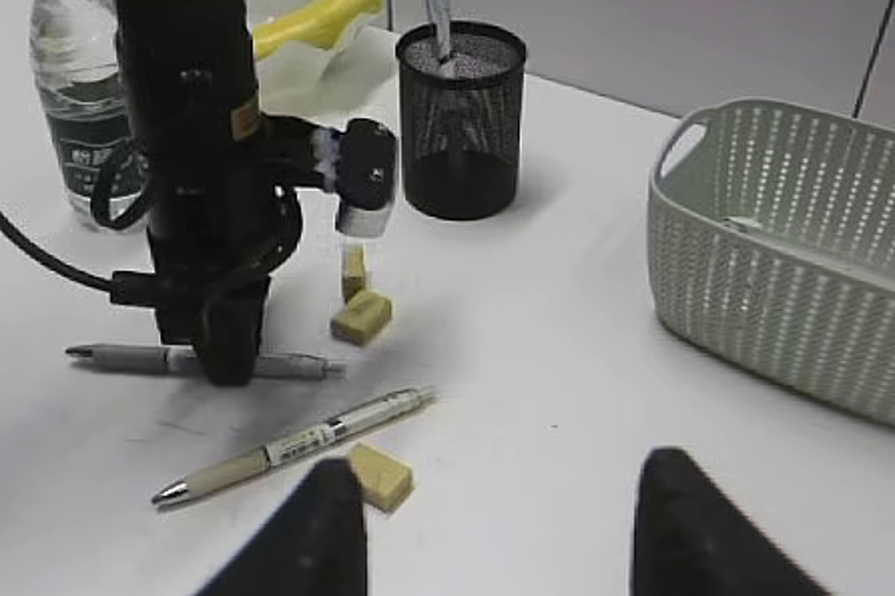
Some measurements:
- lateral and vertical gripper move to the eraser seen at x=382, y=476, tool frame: left by 52 millimetres, then down by 180 millimetres
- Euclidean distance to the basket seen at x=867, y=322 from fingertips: 385 millimetres
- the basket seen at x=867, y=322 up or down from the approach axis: down
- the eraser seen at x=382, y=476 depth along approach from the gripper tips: 287 millimetres
